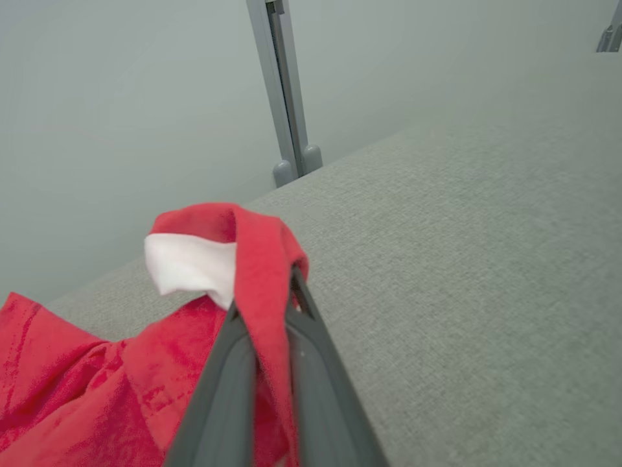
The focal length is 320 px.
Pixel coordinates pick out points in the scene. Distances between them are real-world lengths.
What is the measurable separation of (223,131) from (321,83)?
201mm

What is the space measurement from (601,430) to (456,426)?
0.059 meters

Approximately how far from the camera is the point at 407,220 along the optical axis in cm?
24.9

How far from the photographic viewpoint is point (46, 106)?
0.375 m

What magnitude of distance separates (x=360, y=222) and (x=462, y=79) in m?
0.654

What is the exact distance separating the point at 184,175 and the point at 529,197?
1.542 ft

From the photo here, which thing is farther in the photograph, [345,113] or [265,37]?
[345,113]

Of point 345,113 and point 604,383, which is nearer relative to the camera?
point 604,383

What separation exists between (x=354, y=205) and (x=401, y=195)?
4.0 centimetres

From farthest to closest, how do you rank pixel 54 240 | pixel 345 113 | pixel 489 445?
pixel 345 113 → pixel 54 240 → pixel 489 445

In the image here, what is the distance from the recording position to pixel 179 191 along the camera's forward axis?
530 mm

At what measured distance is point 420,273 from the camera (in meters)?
0.208

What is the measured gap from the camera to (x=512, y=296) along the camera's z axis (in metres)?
0.186

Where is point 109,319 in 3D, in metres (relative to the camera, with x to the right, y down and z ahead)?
(-0.155, 0.066, 0.226)

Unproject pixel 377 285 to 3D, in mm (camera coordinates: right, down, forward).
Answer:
(42, 33, 205)

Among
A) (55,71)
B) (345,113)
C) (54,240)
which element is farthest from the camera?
(345,113)

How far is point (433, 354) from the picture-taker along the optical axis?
16.7cm

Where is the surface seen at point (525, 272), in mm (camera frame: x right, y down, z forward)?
(127, 24, 197)

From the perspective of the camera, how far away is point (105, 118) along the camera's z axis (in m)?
0.420

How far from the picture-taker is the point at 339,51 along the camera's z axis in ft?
1.875

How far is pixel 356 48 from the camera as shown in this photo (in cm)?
58.4

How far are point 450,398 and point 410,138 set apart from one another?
0.282m

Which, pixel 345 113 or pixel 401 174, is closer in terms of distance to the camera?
pixel 401 174
